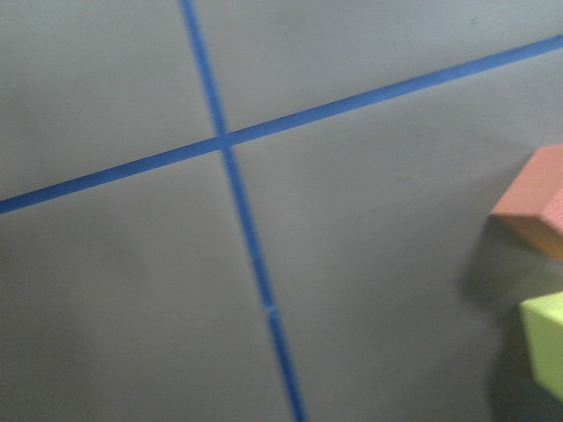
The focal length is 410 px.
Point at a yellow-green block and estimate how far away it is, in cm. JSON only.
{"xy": [542, 312], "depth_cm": 28.6}
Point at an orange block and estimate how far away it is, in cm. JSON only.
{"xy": [530, 207], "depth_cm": 26.5}
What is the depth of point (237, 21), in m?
0.308
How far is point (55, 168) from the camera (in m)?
0.313
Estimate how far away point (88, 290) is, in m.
0.315
